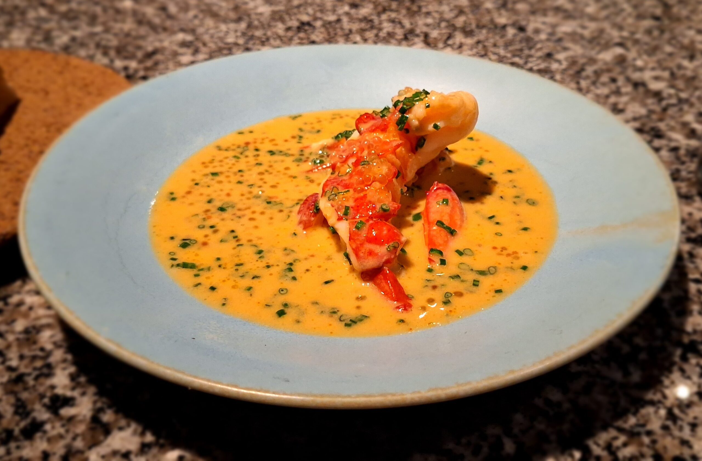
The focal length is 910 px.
### Let me know the length of the orange bisque sauce.
About 17.1 cm.

